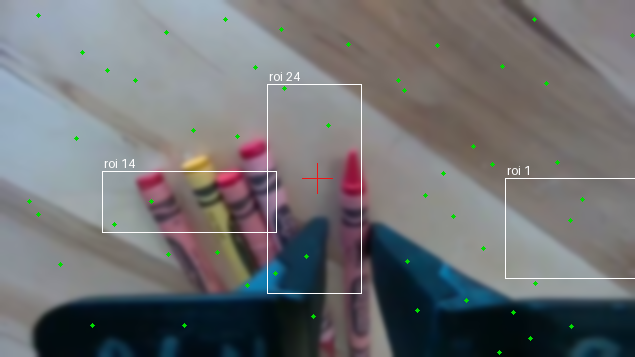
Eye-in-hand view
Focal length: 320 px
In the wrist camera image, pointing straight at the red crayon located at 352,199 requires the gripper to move up.
